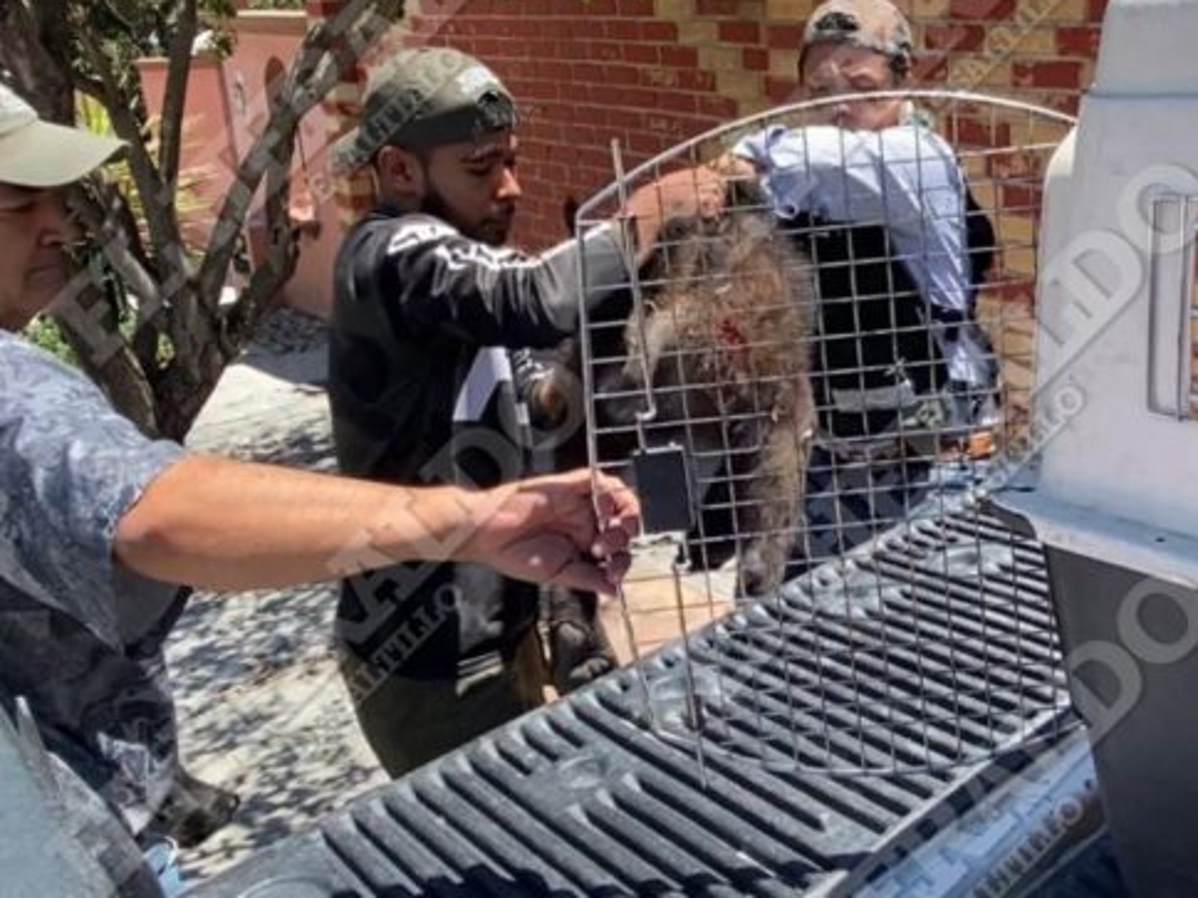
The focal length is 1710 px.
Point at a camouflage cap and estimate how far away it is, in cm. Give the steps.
Position in the image: (426, 105)
Opposite edges: (332, 152), (501, 82)
Size in the image = sqrt((501 - 332)^2 + (152 - 82)^2) = 183 px
Real size: about 26.6 cm
Depth = focal length * real size / size in the image = 1710 * 26.6 / 183 = 248.6 cm
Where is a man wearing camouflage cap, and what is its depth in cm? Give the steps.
Position in the image: (454, 387)
Opposite edges: (429, 758), (469, 60)
Size in the image = sqrt((469 - 429)^2 + (758 - 60)^2) = 699 px
Real size: about 103.1 cm
Depth = focal length * real size / size in the image = 1710 * 103.1 / 699 = 252.2 cm
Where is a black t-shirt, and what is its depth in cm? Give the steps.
Position in the image: (439, 411)
Opposite edges: (414, 674), (454, 228)
Size in the image = sqrt((454 - 414)^2 + (674 - 228)^2) = 448 px
Real size: about 65.6 cm
Depth = focal length * real size / size in the image = 1710 * 65.6 / 448 = 250.4 cm
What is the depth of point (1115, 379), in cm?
156.0
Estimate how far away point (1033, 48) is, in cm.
348.9
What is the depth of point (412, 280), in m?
2.388
